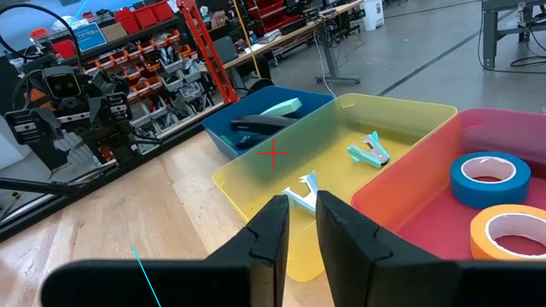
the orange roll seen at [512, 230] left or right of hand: right
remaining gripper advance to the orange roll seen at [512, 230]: 8.7 cm
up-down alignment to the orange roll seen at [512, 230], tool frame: 7.7 cm down
